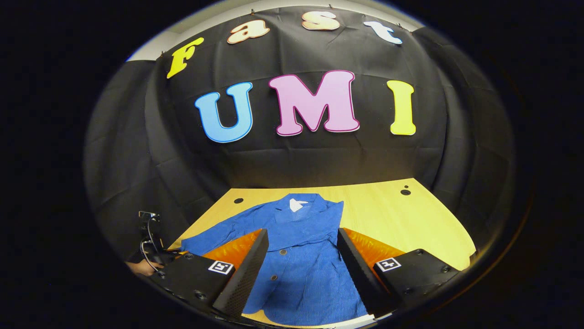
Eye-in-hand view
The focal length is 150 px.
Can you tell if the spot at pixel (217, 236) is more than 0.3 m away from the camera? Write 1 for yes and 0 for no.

1

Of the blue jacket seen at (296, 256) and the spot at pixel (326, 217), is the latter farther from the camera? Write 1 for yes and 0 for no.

1

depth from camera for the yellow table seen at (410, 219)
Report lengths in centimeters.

~37.6 cm

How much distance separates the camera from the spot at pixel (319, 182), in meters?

~0.759 m

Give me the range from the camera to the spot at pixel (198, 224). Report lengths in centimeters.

~52.7 cm

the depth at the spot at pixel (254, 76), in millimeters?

~527 mm

